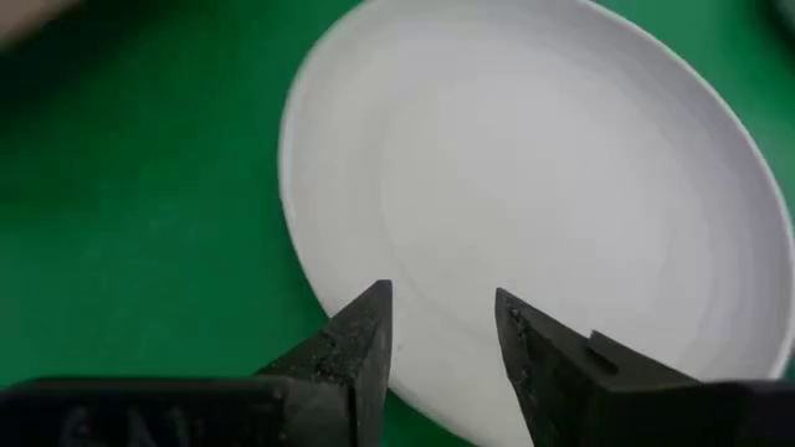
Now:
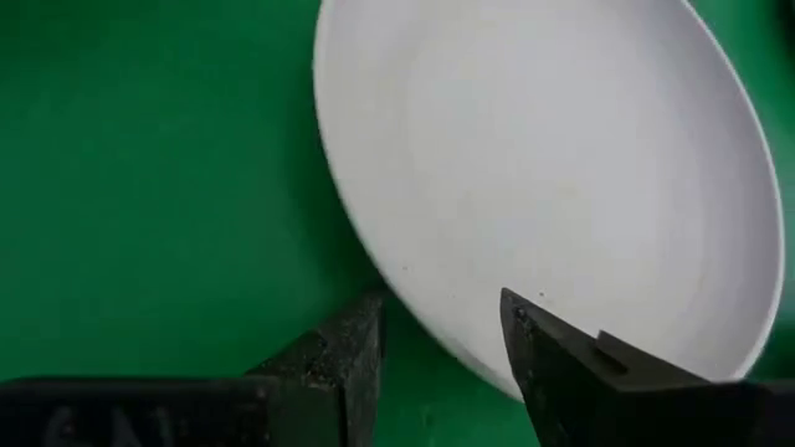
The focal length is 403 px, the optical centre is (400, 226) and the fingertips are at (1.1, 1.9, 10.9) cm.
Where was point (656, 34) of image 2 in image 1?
[627, 67]
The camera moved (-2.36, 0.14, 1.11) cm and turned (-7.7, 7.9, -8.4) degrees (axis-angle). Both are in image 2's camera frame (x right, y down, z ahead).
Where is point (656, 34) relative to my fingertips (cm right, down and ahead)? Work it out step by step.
Same point in image 1: (627, 67)
Lens distortion: small
With the camera's turn undone = (627, 67) rotated by (7.7, -7.9, 8.4) degrees = (593, 46)
Disparity in x = 593 - 656 = -63 px
Pixels from centre = 593 - 400 = 193 px
Depth = (focal length * move right - pixels from centre * move ahead) / disparity = (403 * (-2.36) - 193 * 1.11) / (-63) = (-951.08 - 214.23) / (-63) = -1165.31 / (-63) = 18.5 cm
Right of the camera: about 12.0 cm
Down from the camera: about -8.9 cm
From the fingertips = (right, down, depth) - fingertips = (12.0, -8.9, 18.5) - (1.1, 1.9, 10.9) = (10.9, -10.8, 7.6) cm
Between the fingers? no
